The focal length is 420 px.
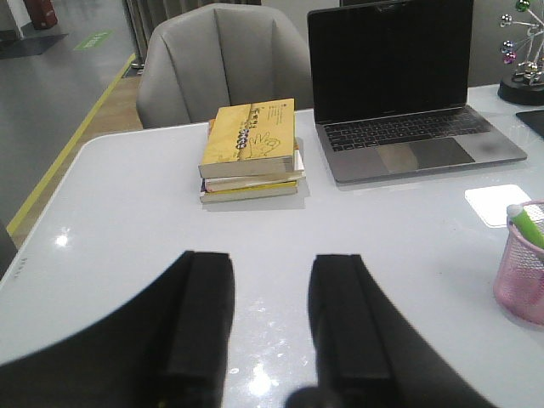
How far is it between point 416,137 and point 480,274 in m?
0.32

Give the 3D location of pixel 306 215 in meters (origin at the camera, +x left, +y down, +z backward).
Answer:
(-0.049, 0.044, -0.604)

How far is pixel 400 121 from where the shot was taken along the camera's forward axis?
2.595 ft

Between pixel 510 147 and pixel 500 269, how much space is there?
1.039 feet

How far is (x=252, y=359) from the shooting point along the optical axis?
421 millimetres

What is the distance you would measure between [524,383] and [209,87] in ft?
3.16

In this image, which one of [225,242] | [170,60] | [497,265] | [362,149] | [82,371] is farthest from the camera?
[170,60]

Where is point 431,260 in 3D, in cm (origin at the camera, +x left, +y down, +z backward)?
(-19.3, 9.1, -50.9)

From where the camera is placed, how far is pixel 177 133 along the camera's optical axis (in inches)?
34.37

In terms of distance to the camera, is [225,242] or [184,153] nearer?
[225,242]

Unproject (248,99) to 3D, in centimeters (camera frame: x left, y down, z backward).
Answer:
(6.8, -24.2, -117.2)

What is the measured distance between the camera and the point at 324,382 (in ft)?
0.25

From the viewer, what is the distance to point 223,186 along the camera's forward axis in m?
0.64

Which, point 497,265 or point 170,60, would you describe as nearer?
point 497,265

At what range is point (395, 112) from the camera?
82.2 cm

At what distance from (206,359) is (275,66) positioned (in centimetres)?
109.1

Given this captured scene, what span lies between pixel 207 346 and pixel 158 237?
0.54 metres

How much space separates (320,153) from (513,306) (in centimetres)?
39.9

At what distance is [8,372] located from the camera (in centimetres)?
6.0

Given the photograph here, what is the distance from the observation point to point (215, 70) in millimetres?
1129

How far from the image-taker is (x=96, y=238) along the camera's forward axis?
24.04 inches

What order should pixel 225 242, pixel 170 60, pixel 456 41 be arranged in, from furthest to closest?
pixel 170 60, pixel 456 41, pixel 225 242

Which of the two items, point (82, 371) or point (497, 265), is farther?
point (497, 265)
